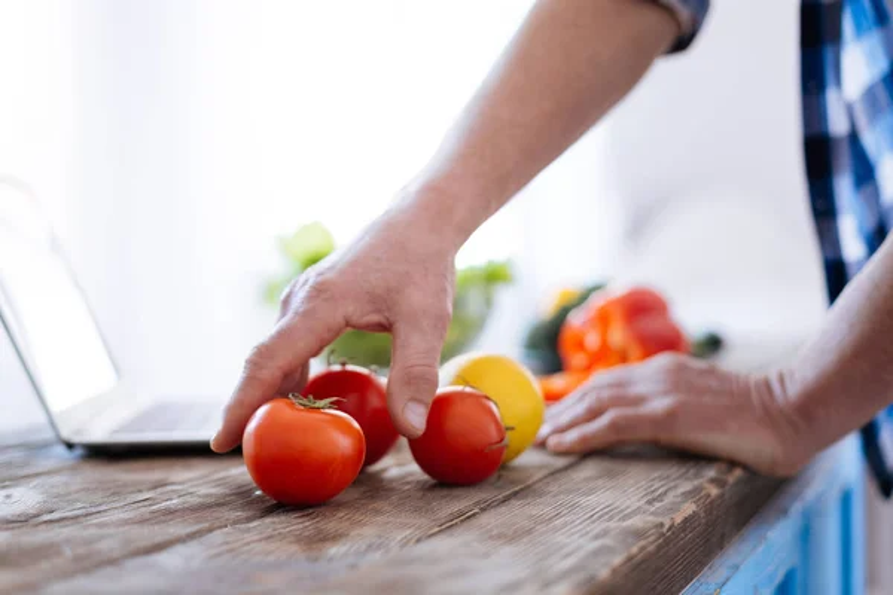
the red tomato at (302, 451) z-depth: 29.3in
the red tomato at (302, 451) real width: 2.7in
